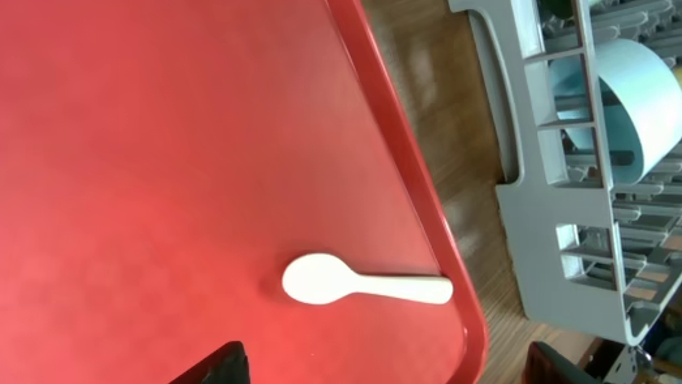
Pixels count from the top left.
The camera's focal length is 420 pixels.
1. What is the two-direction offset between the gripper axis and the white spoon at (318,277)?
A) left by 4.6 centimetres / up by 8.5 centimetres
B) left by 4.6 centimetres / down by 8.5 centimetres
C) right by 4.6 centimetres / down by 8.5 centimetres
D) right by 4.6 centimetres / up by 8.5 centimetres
B)
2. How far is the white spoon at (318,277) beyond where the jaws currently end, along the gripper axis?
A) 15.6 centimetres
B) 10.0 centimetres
A)
